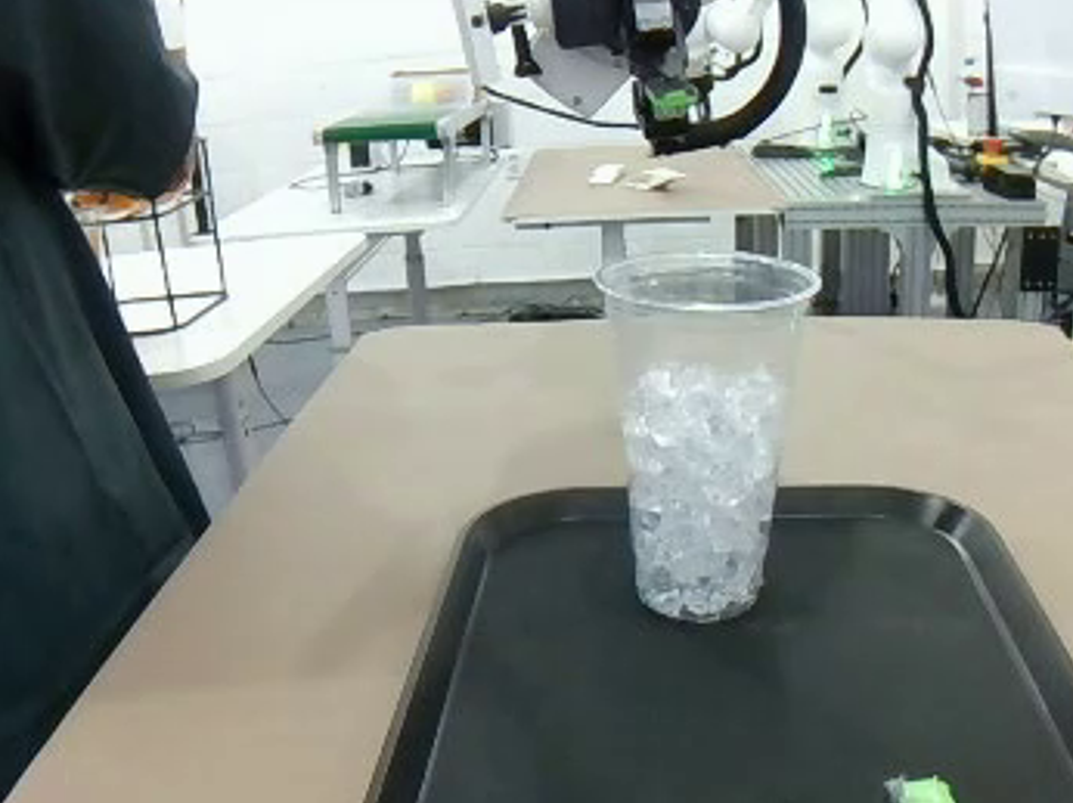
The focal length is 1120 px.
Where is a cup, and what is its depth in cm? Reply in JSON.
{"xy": [708, 441], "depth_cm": 44.3}
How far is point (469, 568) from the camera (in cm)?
53.3
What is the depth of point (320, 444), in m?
0.71
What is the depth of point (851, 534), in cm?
55.5
